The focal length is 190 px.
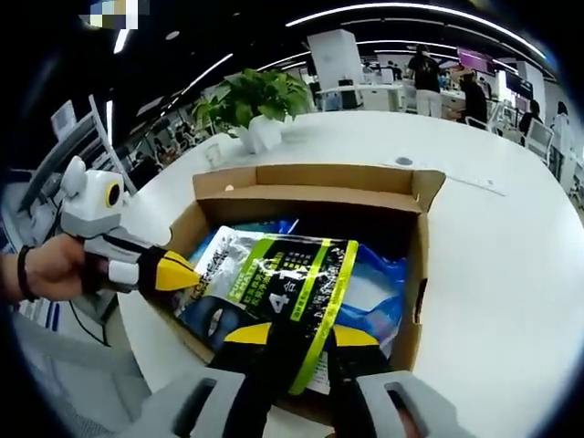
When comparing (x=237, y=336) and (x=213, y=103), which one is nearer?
(x=237, y=336)

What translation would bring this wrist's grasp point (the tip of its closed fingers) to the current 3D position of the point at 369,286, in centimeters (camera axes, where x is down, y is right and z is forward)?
(-1.6, 4.2, 1.1)

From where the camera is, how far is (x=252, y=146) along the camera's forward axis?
586mm

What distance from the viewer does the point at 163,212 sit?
1.669ft

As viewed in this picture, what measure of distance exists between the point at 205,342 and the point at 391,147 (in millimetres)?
531

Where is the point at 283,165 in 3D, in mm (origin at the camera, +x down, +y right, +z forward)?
(-128, -30, 336)

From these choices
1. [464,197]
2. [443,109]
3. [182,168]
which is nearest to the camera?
[464,197]

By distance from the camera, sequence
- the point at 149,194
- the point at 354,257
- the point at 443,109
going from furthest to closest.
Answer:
1. the point at 443,109
2. the point at 149,194
3. the point at 354,257

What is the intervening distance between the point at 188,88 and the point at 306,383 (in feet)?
22.332

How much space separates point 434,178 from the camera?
133 mm

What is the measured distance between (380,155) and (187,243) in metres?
0.432

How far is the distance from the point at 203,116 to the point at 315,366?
65.2cm

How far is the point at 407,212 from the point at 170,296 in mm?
245

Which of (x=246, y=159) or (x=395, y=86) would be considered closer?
(x=246, y=159)

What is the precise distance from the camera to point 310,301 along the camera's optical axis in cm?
12.5

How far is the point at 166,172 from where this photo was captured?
996mm

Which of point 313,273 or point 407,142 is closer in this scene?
point 313,273

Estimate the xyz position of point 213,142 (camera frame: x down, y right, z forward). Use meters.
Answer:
(-0.649, -0.606, 1.140)

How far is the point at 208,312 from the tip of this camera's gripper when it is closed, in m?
0.091

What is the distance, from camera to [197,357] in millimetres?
174

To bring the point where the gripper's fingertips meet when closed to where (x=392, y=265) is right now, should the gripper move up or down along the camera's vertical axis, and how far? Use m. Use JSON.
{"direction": "up", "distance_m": 0.031}

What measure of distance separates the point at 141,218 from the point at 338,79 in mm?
5204

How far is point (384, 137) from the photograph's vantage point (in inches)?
18.71

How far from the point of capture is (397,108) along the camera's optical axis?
2248 millimetres

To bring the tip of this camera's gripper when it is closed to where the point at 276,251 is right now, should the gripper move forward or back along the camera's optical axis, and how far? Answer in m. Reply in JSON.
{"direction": "forward", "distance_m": 0.036}

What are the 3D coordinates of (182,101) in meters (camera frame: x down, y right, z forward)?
(-4.097, -3.598, 4.007)

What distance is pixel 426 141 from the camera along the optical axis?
41.5cm
